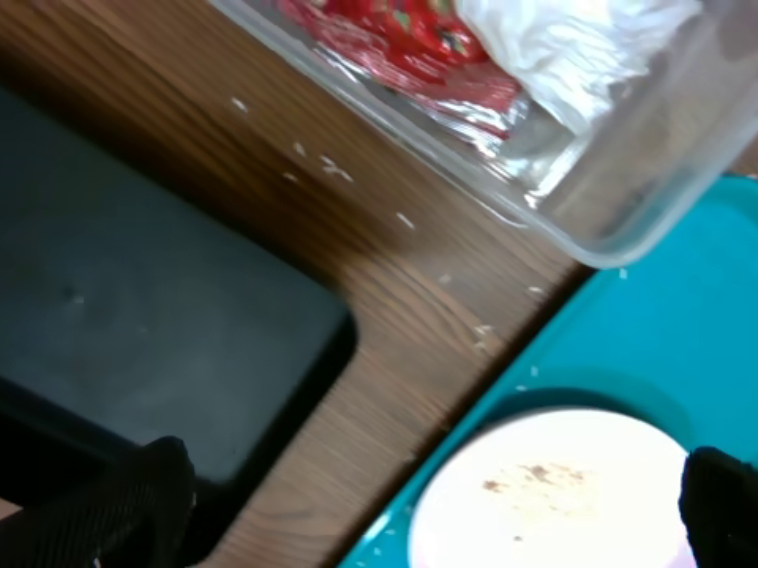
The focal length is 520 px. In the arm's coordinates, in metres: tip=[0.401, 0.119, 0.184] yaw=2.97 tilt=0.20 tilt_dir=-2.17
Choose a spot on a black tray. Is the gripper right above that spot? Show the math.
Black tray: at (75, 300)
Where the gripper would land: (407, 253)
Offset right in the image: about -0.177 m
Offset up in the image: about -0.025 m
Image right, in the arm's axes = (cos(yaw), sin(yaw)) = (cos(2.97), sin(2.97)) = (-0.985, 0.171)
Image up, in the arm's axes = (-sin(yaw), cos(yaw)) = (-0.171, -0.985)
Move = offset right * image right + offset up * image up = -0.177 * (-0.985, 0.171) + (-0.025) * (-0.171, -0.985) = (0.179, -0.006) m
Target = tip + move = (0.401, 0.119) + (0.179, -0.006) = (0.580, 0.113) m
Length of the move = sqrt(0.179^2 + (-0.006)^2) = 0.179 m
Lined up (within 0.02 m)? 0.179 >= 0.02, so no
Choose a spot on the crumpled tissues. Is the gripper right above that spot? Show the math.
Crumpled tissues: at (588, 46)
Where the gripper would land: (407, 253)
Offset right in the image: about 0.076 m
Offset up in the image: about 0.098 m
Image right, in the arm's axes = (cos(yaw), sin(yaw)) = (cos(2.97), sin(2.97)) = (-0.985, 0.171)
Image up, in the arm's axes = (-sin(yaw), cos(yaw)) = (-0.171, -0.985)
Move = offset right * image right + offset up * image up = 0.076 * (-0.985, 0.171) + 0.098 * (-0.171, -0.985) = (-0.092, -0.084) m
Target = tip + move = (0.401, 0.119) + (-0.092, -0.084) = (0.309, 0.035) m
Length of the move = sqrt((-0.092)^2 + (-0.084)^2) = 0.125 m
Lined up (within 0.02 m)? 0.125 >= 0.02, so no
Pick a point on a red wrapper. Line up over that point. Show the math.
Red wrapper: at (390, 37)
Where the gripper would land: (407, 253)
Offset right in the image: about -0.007 m
Offset up in the image: about 0.101 m
Image right, in the arm's axes = (cos(yaw), sin(yaw)) = (cos(2.97), sin(2.97)) = (-0.985, 0.171)
Image up, in the arm's axes = (-sin(yaw), cos(yaw)) = (-0.171, -0.985)
Move = offset right * image right + offset up * image up = -0.007 * (-0.985, 0.171) + 0.101 * (-0.171, -0.985) = (-0.010, -0.101) m
Target = tip + move = (0.401, 0.119) + (-0.010, -0.101) = (0.391, 0.018) m
Length of the move = sqrt((-0.010)^2 + (-0.101)^2) = 0.101 m
Lined up before the move (within 0.02 m)? 0.101 >= 0.02, so no
